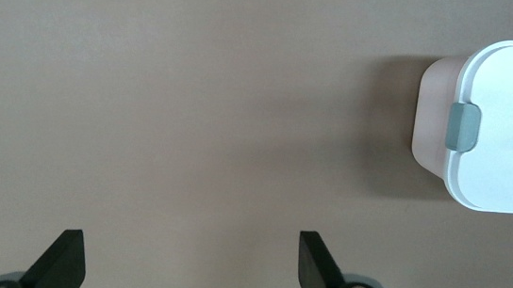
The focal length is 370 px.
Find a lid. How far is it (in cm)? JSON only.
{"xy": [478, 174], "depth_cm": 49.9}
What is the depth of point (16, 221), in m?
0.649
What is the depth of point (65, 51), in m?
0.608
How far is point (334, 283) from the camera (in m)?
0.114
